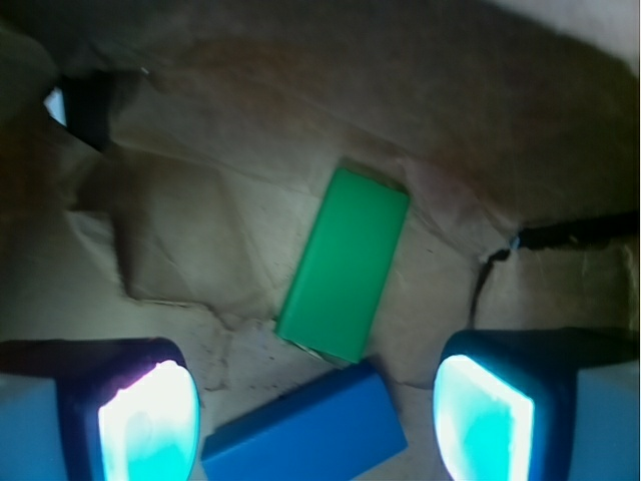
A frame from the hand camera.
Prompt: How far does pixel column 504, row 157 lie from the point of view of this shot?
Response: 9.4 cm

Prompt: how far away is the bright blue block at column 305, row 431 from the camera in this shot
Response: 10.6 cm

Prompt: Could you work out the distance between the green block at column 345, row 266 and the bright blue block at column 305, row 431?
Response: 5.6 cm

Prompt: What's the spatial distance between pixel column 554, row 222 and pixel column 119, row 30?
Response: 13.1 cm

